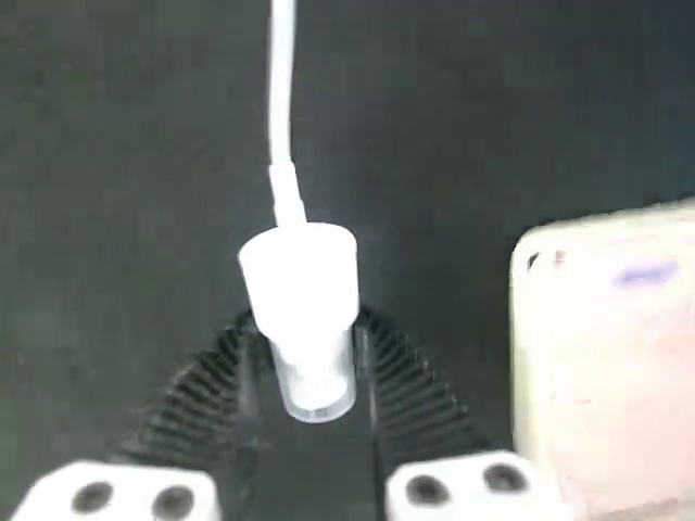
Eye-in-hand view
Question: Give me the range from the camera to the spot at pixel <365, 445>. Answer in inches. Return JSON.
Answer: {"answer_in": 7.1}

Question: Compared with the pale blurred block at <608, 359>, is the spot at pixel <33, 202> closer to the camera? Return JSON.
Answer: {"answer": true}

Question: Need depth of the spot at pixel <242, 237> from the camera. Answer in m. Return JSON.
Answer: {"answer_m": 0.160}

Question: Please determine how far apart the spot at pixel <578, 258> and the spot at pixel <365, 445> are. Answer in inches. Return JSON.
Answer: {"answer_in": 4.0}

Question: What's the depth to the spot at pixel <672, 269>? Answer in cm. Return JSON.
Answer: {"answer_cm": 17.8}

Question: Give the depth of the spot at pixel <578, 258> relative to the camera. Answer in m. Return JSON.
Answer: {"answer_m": 0.171}

